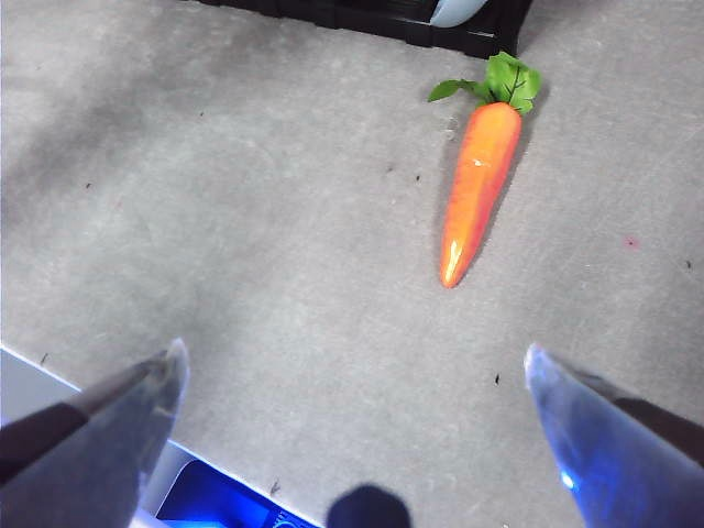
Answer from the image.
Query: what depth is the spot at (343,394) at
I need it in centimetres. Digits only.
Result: 34
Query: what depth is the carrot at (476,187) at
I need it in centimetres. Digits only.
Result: 35
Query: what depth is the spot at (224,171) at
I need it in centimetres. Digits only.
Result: 43
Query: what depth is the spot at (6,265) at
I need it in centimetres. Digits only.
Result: 44
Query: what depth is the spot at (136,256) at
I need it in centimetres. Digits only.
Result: 41
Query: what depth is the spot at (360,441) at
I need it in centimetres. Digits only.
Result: 33
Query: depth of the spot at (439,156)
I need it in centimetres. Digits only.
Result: 40
